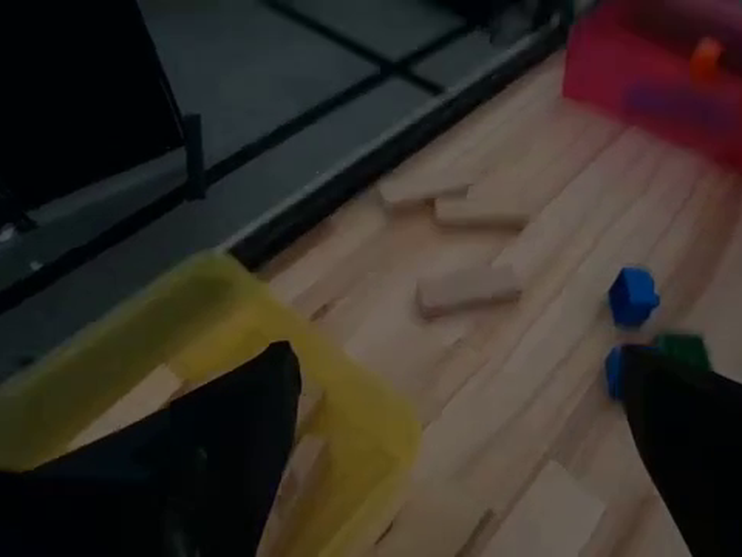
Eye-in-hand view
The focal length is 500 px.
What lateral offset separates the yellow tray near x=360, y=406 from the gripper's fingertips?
Close to 48 millimetres left.

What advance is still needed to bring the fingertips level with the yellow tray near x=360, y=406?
Looks like 167 millimetres.

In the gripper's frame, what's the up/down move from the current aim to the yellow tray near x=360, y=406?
That's 120 millimetres down, gripper frame.

